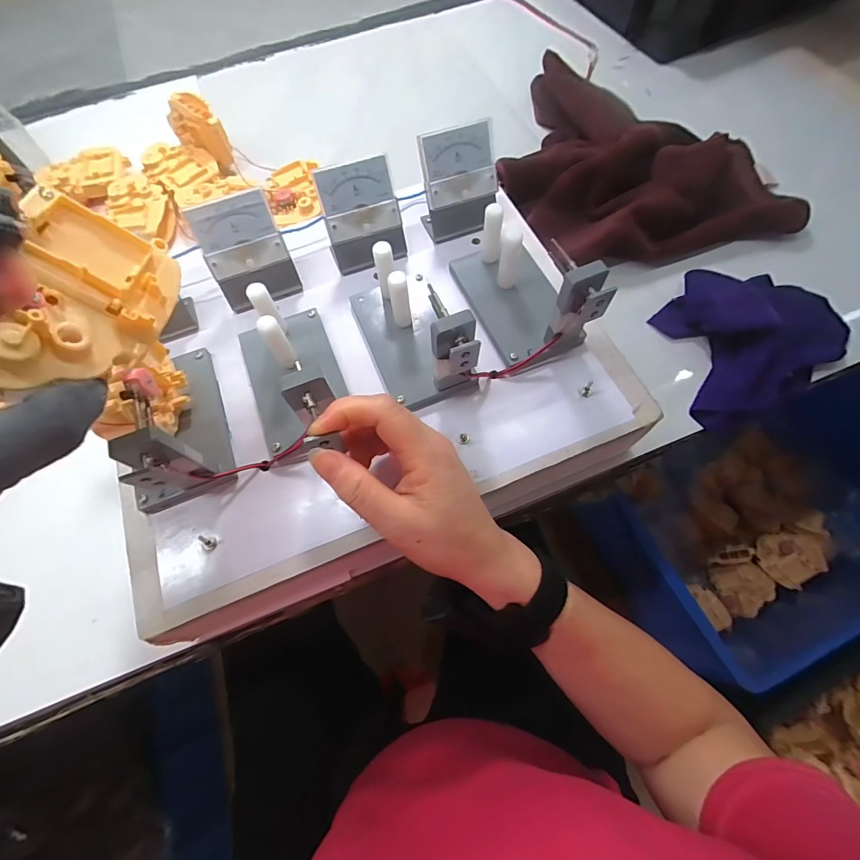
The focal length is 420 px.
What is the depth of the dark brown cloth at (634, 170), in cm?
49.6
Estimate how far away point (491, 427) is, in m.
0.265
